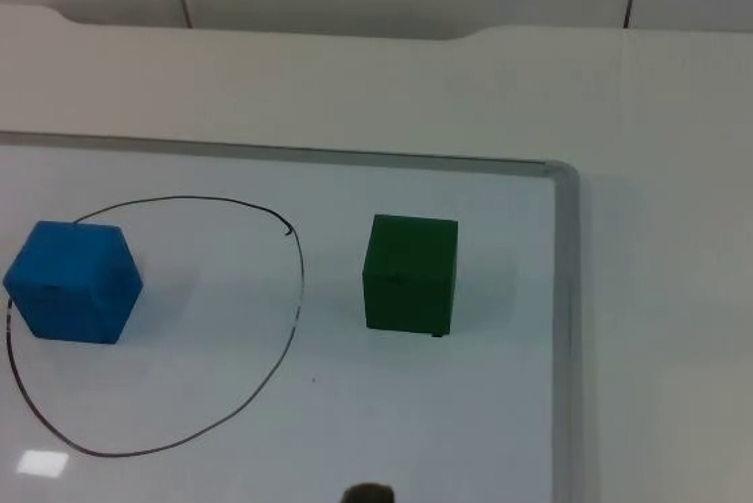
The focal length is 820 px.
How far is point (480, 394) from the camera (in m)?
0.457
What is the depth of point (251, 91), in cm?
66.2
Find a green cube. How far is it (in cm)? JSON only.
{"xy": [411, 256], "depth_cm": 45.7}
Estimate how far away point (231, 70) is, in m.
0.682
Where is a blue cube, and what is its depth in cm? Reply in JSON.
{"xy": [73, 283], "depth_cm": 44.4}
